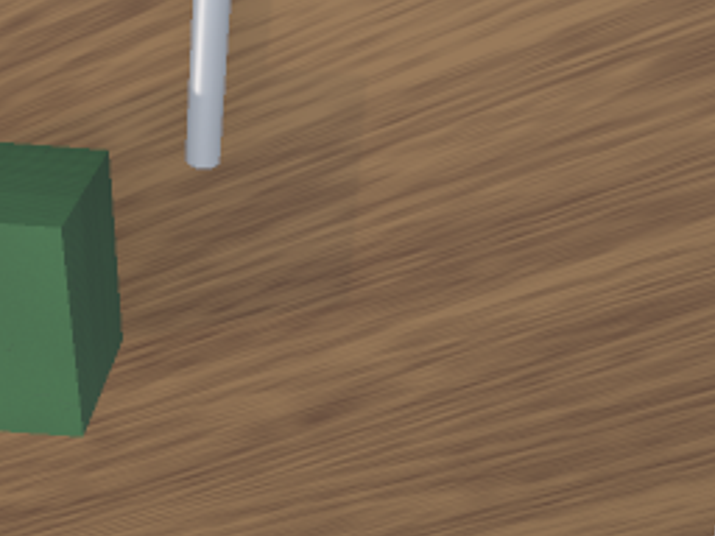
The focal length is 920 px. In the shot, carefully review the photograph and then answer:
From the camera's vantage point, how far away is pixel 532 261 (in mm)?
186

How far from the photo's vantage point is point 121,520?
225 mm

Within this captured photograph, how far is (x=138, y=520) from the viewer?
0.225 metres

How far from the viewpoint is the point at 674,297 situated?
0.190 m

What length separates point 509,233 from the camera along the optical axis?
18.3cm

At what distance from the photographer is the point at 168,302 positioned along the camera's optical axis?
19.2 cm

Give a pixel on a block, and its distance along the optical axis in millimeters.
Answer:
[29,286], 154 millimeters

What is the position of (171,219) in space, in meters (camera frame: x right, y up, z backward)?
(-0.037, 0.010, -0.182)

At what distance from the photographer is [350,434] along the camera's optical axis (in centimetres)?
21.0

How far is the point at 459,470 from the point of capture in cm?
21.5
